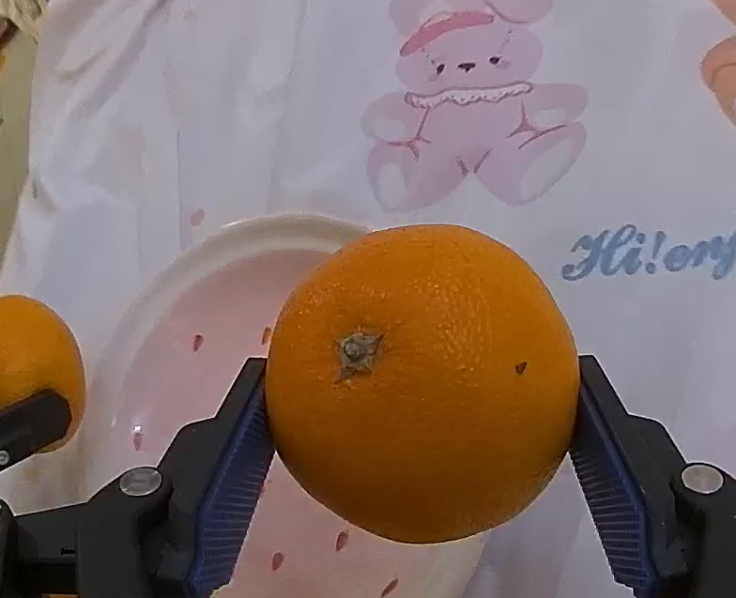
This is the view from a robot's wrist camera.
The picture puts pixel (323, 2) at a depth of 12 inches.
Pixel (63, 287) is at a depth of 12 inches.
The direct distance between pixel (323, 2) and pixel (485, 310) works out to 11 inches.
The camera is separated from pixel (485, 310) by 4 inches.
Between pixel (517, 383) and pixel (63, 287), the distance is 12 inches.
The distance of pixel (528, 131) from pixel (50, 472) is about 12 inches.
